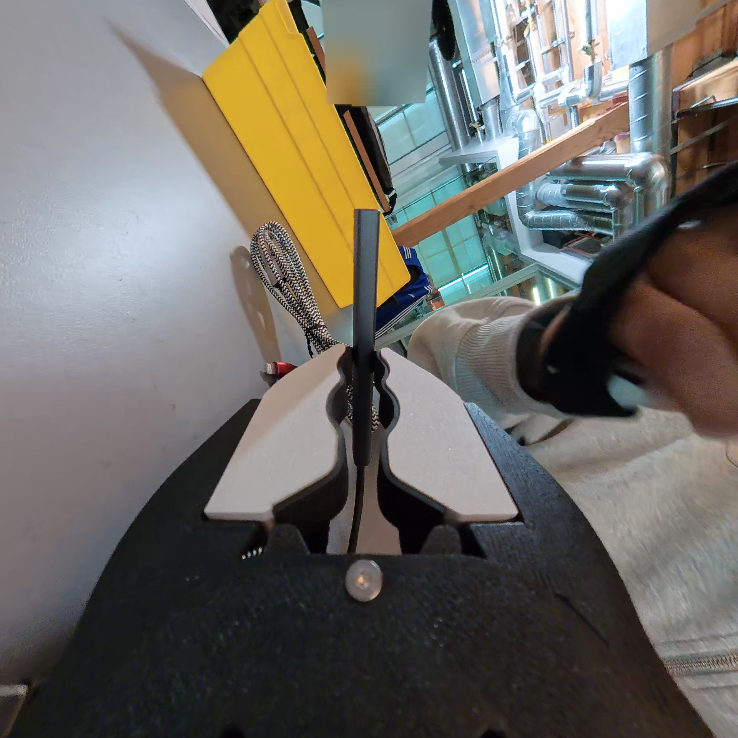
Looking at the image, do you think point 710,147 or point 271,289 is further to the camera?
point 710,147

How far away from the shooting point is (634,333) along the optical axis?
10.0 centimetres

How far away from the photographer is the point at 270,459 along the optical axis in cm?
7.6

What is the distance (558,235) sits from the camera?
387.7 centimetres

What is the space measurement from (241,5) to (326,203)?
3.529 feet

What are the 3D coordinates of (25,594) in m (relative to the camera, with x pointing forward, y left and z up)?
(0.062, 0.069, -0.045)

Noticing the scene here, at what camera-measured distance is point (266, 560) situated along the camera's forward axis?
0.05m

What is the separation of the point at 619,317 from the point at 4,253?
185 millimetres

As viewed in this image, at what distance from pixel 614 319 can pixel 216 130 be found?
13.40 inches

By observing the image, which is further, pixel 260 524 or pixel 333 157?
pixel 333 157

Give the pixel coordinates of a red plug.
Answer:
(279, 368)

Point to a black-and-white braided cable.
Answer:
(287,279)

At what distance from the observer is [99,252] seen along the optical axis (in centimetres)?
11.2

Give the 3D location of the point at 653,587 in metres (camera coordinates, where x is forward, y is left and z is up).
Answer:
(0.242, -0.222, -0.171)

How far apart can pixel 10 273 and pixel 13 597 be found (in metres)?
0.08

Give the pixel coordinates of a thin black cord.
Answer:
[356, 515]

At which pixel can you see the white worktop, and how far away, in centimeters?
[100, 239], 11.4 centimeters

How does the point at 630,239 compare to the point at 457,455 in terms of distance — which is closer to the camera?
the point at 457,455

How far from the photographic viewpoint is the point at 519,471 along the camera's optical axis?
7.2 cm

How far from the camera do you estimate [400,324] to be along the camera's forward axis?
4374mm

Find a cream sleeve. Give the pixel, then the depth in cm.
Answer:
[471,351], 24.0 cm

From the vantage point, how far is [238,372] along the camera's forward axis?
0.513 feet

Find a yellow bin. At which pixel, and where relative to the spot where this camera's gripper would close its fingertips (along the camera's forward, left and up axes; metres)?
(295, 160), offset (0.183, 0.076, 0.212)
